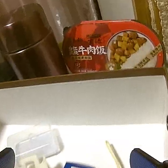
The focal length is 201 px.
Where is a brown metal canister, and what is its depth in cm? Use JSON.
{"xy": [26, 41], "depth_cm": 33.6}
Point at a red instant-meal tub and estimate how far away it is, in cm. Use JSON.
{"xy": [113, 50], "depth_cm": 36.1}
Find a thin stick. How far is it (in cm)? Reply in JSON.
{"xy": [115, 157], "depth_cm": 28.5}
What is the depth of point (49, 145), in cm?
34.4
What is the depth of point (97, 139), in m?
0.326
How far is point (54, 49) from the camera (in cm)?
37.3
